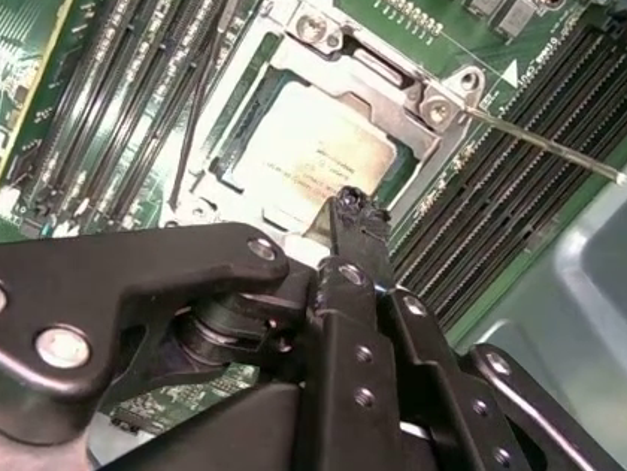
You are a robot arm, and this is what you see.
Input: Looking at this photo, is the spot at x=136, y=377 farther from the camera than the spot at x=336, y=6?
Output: No.
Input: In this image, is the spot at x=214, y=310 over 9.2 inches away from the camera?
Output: No.
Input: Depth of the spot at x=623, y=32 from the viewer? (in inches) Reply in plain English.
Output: Its depth is about 6.7 inches.
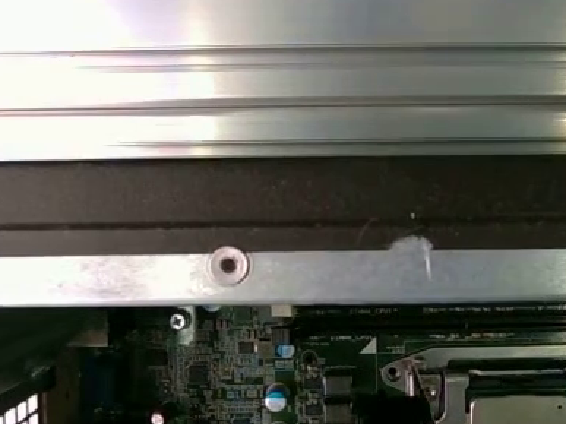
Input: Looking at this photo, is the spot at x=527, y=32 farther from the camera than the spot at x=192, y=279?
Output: Yes.
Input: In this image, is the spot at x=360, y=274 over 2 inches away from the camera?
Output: Yes.
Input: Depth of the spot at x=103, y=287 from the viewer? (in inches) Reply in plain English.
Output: Its depth is about 3.0 inches.
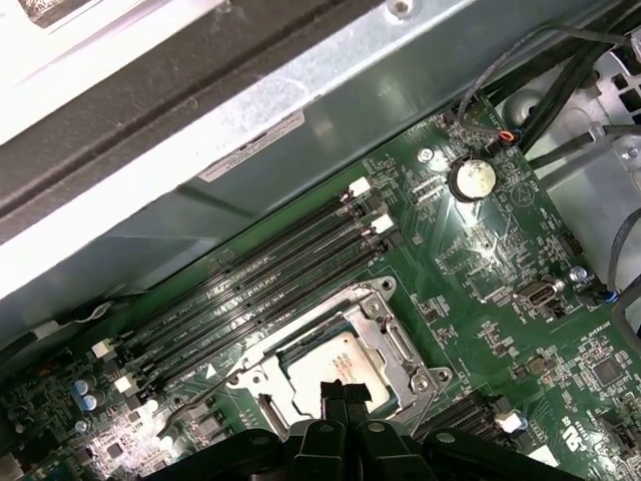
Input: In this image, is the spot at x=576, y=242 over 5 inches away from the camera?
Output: Yes.
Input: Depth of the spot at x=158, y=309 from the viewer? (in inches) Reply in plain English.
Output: Its depth is about 8.1 inches.
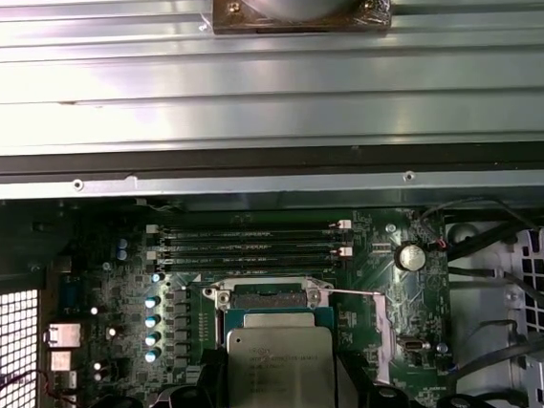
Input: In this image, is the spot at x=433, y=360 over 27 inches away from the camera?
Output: No.
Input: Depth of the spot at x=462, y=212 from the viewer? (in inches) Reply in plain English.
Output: Its depth is about 12.6 inches.
